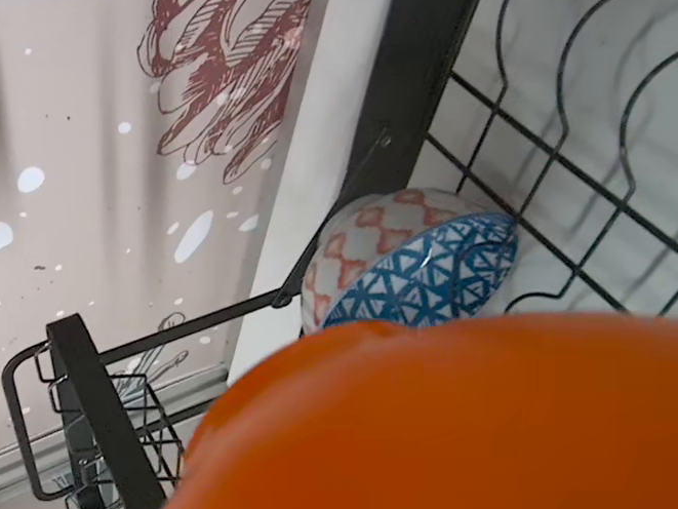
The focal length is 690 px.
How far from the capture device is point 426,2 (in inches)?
13.83

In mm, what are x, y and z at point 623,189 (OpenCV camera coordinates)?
(107, -23, 345)

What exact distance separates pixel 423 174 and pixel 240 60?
0.191m

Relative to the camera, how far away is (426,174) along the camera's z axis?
42.8 centimetres

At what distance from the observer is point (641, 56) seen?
322 mm

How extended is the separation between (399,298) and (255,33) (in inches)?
10.07

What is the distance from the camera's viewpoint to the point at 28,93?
448mm

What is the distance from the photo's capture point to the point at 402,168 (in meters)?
0.421

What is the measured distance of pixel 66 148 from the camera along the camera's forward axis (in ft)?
1.642

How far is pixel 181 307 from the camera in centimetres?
74.3

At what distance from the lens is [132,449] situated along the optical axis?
0.285 m

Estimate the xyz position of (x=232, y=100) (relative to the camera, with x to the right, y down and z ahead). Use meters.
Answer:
(-0.087, -0.116, 0.570)

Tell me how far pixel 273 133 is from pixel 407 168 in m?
0.227

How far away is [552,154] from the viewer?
0.362 meters

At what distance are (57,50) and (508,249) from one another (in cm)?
29.4

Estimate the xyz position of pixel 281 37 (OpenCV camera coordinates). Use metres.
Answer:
(-0.047, -0.153, 0.552)
